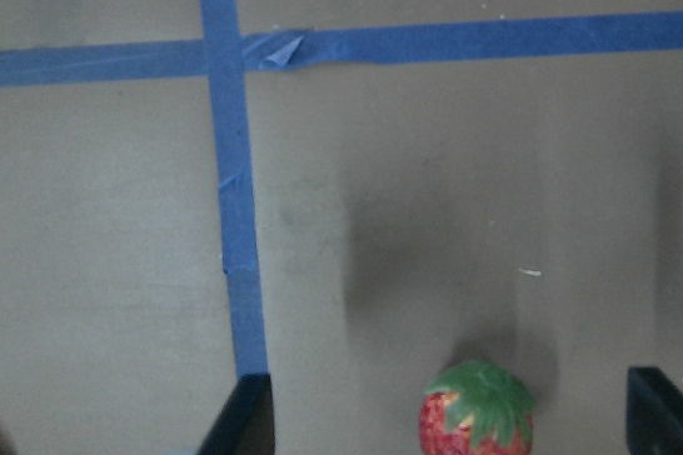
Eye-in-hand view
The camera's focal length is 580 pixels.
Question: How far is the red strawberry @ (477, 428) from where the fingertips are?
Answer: 0.026 metres

